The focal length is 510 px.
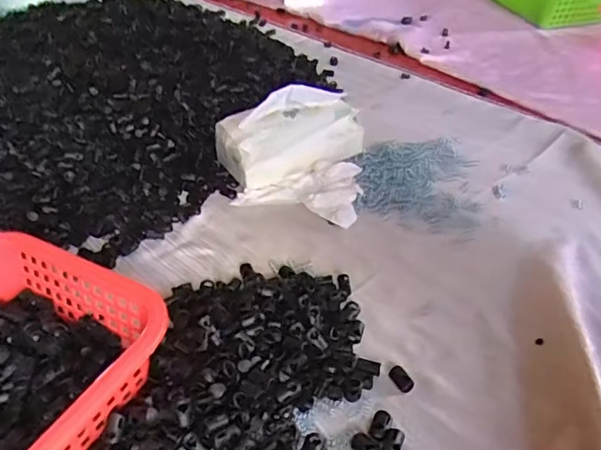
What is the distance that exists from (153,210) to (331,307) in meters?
0.235

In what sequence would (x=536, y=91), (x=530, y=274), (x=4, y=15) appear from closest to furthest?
(x=530, y=274)
(x=536, y=91)
(x=4, y=15)

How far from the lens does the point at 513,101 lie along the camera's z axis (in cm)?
75.7

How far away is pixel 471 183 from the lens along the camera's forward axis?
2.003ft

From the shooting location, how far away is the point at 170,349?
1.340 feet

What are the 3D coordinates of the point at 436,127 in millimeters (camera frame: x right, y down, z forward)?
(187, -133, 705)

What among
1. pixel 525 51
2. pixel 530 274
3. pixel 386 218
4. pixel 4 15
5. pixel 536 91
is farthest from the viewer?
pixel 4 15

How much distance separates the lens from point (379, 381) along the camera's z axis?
1.323ft

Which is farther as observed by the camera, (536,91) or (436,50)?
(436,50)

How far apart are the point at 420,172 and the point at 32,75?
48.4 centimetres

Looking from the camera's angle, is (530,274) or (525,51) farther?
(525,51)

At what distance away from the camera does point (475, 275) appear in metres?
0.492

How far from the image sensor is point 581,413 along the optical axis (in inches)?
15.06

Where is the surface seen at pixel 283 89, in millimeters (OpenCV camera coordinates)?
(-19, -150, 567)

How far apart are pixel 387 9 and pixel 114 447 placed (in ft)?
3.121

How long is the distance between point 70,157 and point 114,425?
0.345 meters

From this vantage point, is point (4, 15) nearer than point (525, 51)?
No

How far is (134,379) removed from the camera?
0.372 meters

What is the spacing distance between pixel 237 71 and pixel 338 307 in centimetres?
40.2

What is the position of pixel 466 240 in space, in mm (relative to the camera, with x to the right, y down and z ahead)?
(171, 16, 531)

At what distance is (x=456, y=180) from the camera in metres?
0.613

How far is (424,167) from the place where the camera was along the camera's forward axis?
62.4cm

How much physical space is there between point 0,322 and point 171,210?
20.5cm
